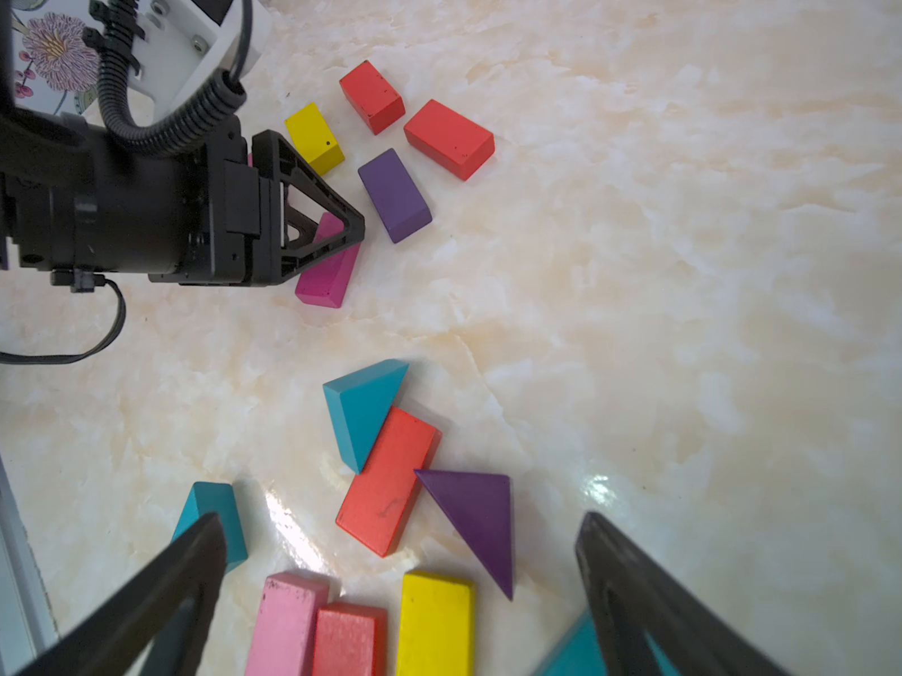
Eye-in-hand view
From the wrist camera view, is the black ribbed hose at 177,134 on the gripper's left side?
yes

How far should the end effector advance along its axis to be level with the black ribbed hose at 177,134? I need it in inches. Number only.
3.1

